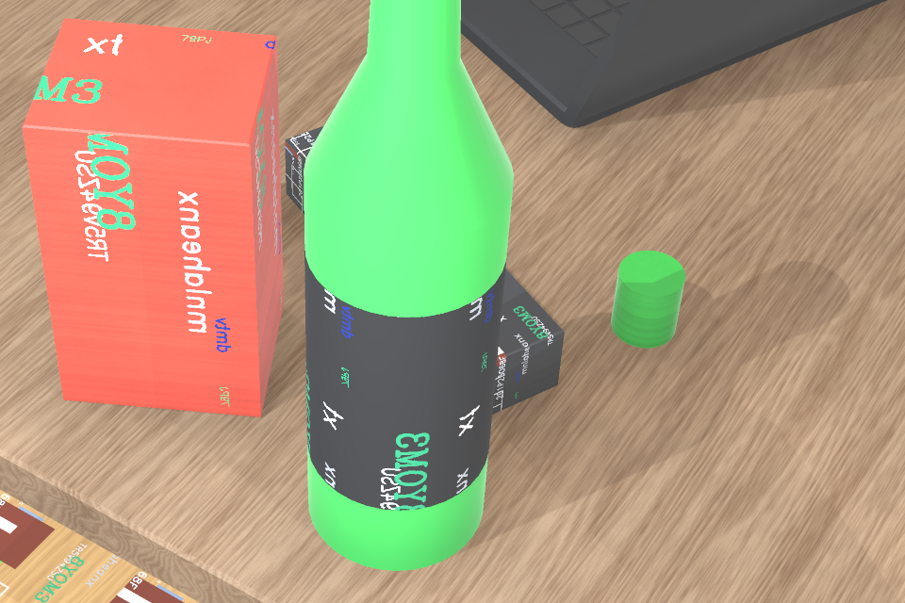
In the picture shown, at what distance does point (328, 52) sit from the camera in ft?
3.333

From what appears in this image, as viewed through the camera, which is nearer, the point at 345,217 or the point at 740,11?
the point at 345,217

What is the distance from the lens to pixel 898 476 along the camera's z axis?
81.3cm

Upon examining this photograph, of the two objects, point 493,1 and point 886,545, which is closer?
point 886,545

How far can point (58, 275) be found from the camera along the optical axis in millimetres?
766

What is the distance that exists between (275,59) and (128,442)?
0.183 meters

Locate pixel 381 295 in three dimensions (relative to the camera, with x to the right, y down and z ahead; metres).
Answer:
(-0.025, -0.002, 0.651)

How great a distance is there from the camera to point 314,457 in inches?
29.30

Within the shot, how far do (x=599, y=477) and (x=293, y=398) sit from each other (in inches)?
5.64

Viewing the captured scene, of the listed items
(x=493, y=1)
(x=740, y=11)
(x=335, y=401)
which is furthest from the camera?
(x=493, y=1)

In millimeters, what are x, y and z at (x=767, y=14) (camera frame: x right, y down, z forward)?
(170, -155, 984)

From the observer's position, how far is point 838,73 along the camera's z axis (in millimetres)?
1024

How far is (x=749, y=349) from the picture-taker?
2.839ft

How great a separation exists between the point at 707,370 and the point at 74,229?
0.301 meters

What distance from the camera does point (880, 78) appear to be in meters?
1.022

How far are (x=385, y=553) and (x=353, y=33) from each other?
0.377 m

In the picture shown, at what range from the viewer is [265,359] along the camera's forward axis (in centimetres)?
81.7
